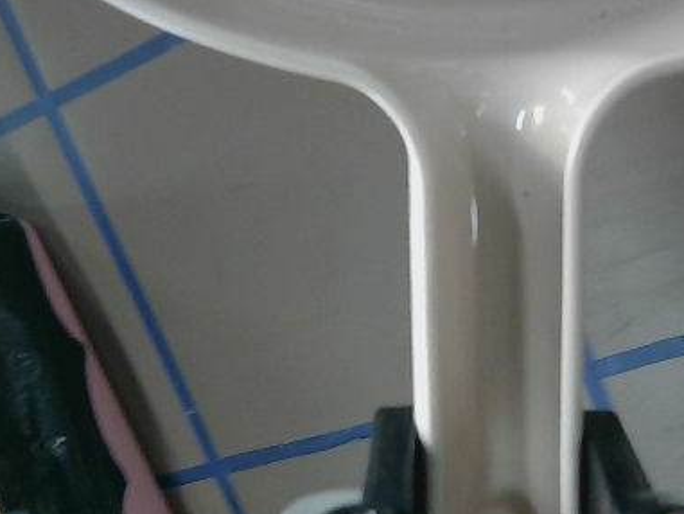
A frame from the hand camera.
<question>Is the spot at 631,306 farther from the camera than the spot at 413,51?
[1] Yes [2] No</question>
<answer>1</answer>
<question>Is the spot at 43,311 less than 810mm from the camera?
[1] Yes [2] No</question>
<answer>1</answer>
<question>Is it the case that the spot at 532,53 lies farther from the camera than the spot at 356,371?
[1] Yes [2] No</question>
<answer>2</answer>
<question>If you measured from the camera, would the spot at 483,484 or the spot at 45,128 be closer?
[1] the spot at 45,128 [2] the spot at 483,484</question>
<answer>2</answer>
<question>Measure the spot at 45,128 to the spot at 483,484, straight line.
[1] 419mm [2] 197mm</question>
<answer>1</answer>
